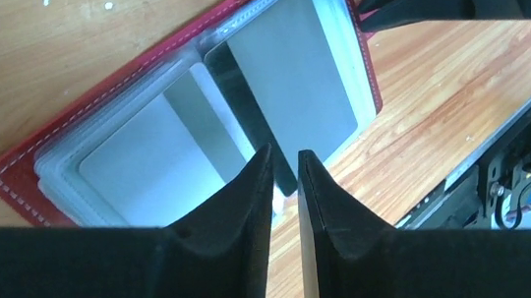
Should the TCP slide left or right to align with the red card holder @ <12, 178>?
Left
